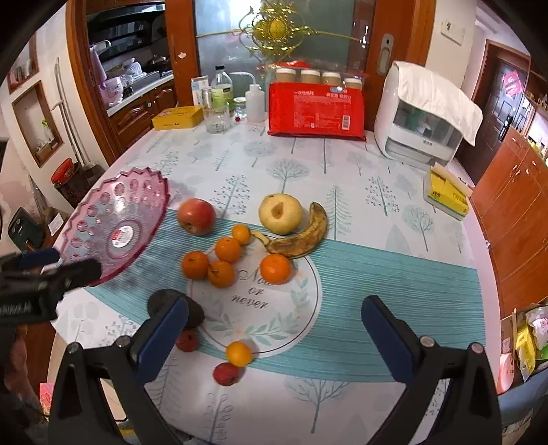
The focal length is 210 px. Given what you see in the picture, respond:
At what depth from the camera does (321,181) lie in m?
0.447

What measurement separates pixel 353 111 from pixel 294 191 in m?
0.331

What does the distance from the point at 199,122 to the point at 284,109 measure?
324 mm

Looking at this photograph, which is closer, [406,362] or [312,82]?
[406,362]

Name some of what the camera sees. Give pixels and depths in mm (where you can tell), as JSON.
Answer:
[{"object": "banana", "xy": [304, 236], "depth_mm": 326}, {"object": "avocado", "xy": [162, 297]}, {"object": "apple", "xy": [196, 216], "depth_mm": 315}, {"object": "pear", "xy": [281, 213], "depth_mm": 330}]

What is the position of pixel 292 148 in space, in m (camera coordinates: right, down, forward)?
(0.046, -0.233, 0.521)

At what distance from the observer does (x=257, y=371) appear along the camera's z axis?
0.775ft

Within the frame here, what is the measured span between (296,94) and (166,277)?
20.77 inches

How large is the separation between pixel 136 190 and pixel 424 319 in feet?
2.025

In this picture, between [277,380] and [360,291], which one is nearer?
[277,380]

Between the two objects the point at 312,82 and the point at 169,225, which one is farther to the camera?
the point at 312,82

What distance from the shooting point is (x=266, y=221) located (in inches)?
13.16

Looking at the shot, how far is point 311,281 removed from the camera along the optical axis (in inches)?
12.38

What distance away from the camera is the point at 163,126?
605 millimetres

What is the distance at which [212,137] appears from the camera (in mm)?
557

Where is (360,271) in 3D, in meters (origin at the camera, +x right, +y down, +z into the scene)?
(0.142, 0.060, 0.324)

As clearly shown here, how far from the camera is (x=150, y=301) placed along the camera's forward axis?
242 millimetres

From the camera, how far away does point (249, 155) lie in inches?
19.54
